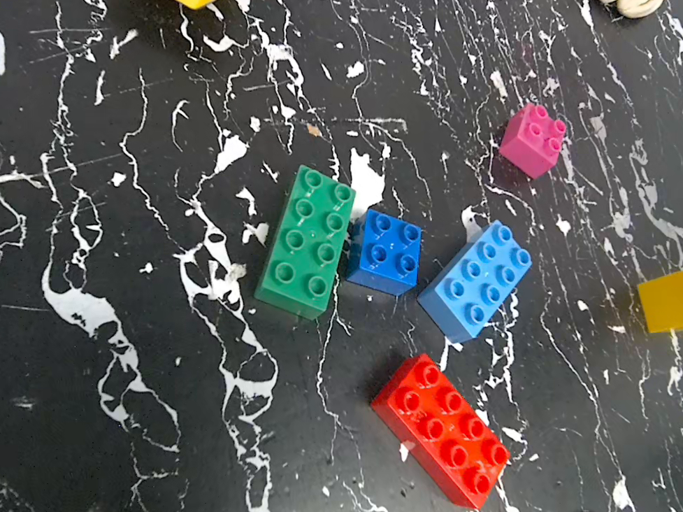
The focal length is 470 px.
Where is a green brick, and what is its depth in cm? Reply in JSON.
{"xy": [295, 284], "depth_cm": 21.2}
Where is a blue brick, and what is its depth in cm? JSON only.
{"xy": [482, 275], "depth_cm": 25.1}
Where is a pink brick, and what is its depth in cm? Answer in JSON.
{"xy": [533, 138], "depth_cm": 29.3}
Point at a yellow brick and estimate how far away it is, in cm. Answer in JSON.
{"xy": [672, 301], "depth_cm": 29.3}
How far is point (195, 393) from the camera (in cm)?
20.1
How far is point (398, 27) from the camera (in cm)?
30.9
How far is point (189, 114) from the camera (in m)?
0.237
